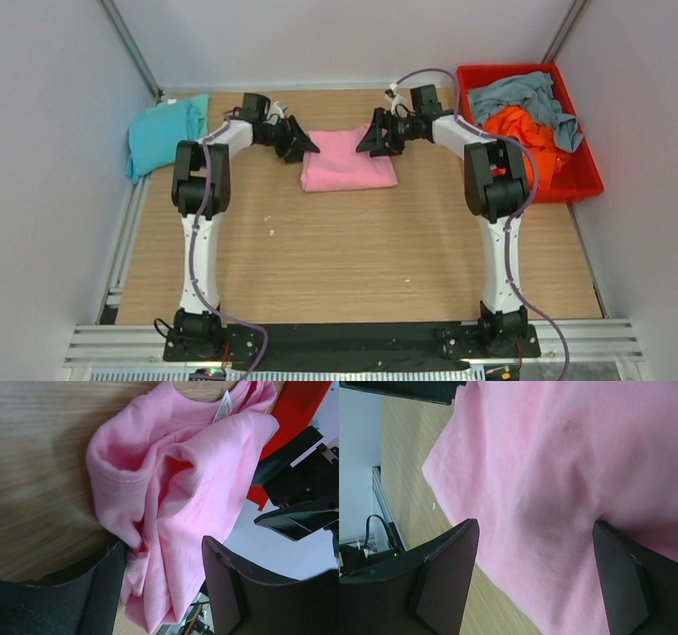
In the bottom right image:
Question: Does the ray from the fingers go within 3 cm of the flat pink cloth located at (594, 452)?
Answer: No

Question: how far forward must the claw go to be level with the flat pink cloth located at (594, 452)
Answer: Moving straight along its axis, the tool tip reaches the level of the flat pink cloth located at (594, 452) after 0.7 in.

